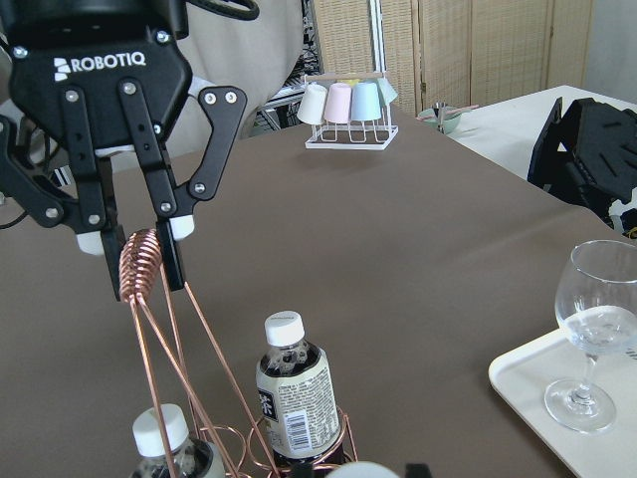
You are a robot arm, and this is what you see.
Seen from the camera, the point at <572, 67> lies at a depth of 237.6 cm.
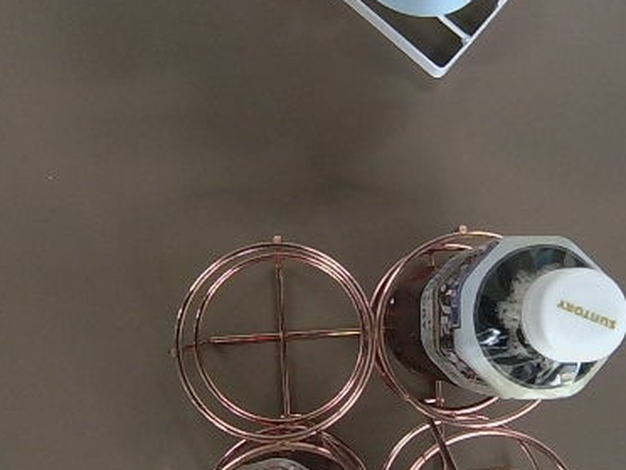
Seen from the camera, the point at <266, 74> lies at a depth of 47.8 cm.
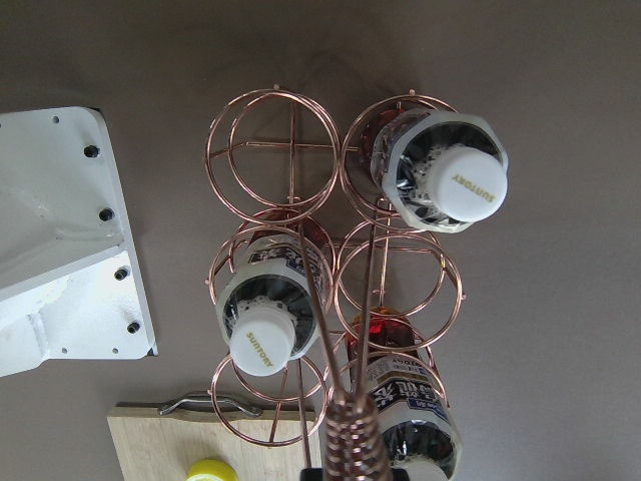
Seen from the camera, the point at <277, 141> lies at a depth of 41.6 cm.
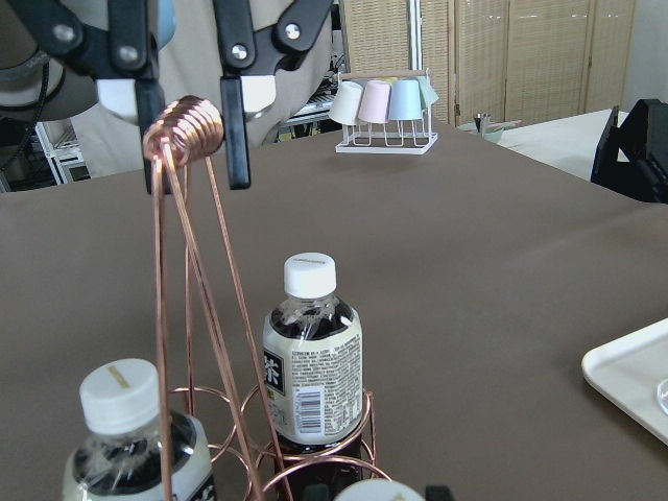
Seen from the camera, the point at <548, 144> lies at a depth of 137.7 cm.
